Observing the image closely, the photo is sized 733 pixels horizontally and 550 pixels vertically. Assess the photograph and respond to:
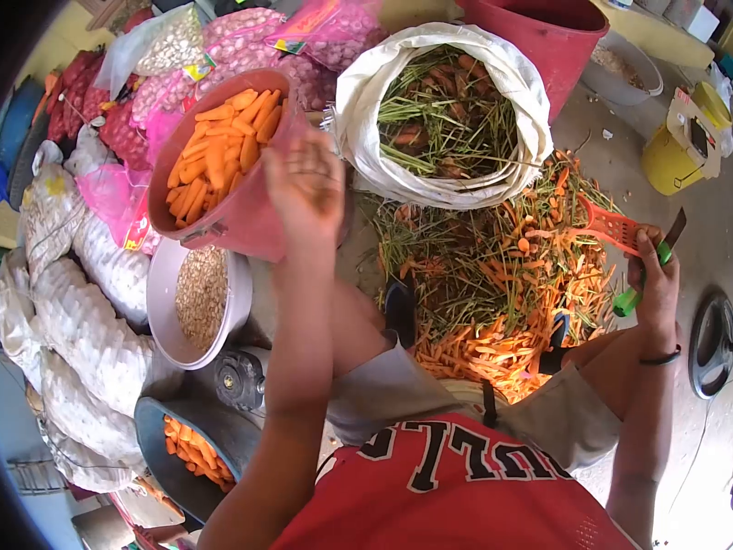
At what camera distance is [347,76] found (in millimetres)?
533

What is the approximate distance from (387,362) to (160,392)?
0.99 metres

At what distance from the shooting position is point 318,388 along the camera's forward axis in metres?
0.32

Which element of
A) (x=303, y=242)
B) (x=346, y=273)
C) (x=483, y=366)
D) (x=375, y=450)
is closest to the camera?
(x=375, y=450)

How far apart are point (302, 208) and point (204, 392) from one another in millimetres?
1117

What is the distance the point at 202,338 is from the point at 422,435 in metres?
1.06

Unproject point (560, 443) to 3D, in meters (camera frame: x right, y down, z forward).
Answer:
(0.274, 0.245, 0.281)

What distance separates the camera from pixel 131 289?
37.47 inches

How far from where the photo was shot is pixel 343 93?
56.7cm

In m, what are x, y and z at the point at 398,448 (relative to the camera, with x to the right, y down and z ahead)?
(0.029, 0.178, 0.251)

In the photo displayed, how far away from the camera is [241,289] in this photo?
93.1cm

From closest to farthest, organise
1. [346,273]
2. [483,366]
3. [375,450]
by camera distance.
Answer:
[375,450] < [483,366] < [346,273]

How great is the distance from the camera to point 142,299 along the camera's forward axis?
98.6 centimetres

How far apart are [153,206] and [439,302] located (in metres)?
0.84

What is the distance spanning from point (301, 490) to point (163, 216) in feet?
2.36

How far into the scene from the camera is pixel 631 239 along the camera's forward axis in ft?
0.73

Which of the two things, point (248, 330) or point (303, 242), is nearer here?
point (303, 242)

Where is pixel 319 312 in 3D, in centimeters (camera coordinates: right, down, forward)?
(-5.6, 4.3, 33.1)

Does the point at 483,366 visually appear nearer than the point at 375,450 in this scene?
No

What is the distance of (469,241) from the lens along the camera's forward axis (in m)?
0.67

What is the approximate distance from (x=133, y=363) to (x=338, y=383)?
100.9cm

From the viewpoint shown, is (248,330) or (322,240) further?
(248,330)

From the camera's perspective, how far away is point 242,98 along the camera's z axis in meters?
0.57
